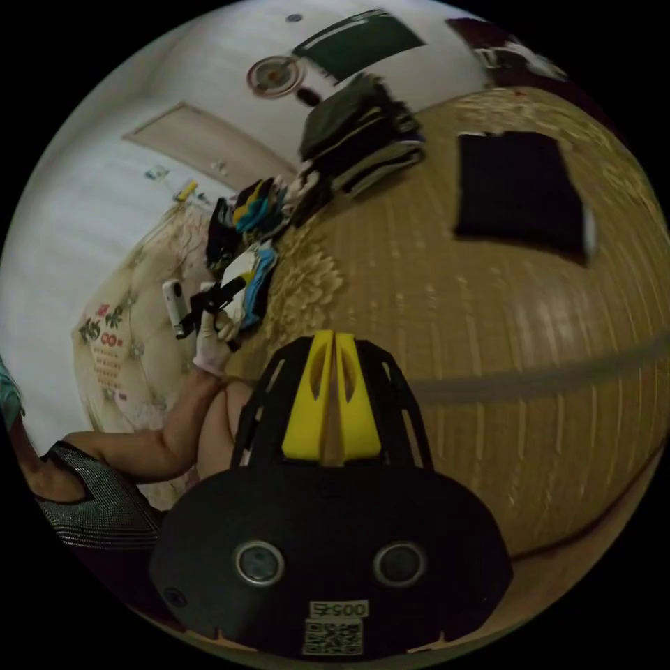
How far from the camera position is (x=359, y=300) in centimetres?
45.3

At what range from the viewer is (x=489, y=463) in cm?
19.4

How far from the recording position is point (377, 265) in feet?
1.451

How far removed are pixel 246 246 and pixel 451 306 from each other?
44.36 inches

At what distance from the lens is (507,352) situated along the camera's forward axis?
22.5 cm

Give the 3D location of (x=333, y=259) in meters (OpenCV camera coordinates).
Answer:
(0.004, -0.242, 0.567)

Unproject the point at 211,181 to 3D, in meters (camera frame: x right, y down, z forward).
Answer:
(-1.223, -1.605, 1.380)

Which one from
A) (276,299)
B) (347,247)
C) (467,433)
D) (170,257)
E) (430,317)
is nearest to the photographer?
(467,433)

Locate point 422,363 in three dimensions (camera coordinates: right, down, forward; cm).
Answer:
(15.5, 4.0, 31.4)

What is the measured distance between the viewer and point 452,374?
0.903 ft

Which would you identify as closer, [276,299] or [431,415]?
[431,415]

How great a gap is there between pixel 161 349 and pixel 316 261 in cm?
109.9

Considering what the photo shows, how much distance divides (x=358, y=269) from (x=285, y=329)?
307 millimetres

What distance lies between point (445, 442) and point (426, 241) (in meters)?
0.389

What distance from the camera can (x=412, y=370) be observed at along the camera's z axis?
32.2cm

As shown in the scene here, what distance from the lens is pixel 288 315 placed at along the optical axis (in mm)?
650

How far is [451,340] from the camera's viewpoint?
0.953ft

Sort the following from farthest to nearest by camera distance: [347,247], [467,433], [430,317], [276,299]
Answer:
[276,299], [347,247], [430,317], [467,433]

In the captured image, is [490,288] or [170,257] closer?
[490,288]

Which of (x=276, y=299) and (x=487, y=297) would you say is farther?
(x=276, y=299)

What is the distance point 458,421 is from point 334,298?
1.309ft

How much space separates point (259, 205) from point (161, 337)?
967 millimetres

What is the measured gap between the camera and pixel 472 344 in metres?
0.265
